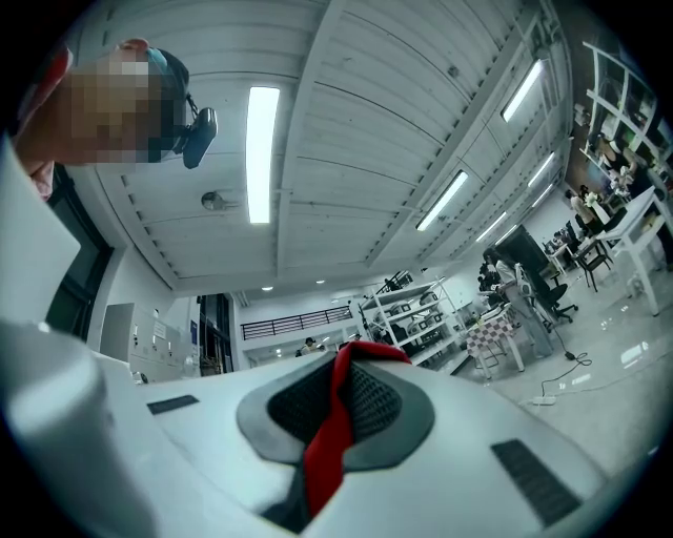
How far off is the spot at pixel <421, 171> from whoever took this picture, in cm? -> 193.4 centimeters or so.
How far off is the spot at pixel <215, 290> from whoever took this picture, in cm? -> 223.9 centimeters or so.
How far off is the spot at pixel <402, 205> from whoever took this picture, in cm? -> 242.1 centimeters or so.
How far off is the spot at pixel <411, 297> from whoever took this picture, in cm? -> 350.2 centimeters or so.
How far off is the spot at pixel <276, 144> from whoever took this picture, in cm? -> 120.5 centimeters or so.
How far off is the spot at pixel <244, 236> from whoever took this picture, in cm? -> 196.6 centimeters or so.
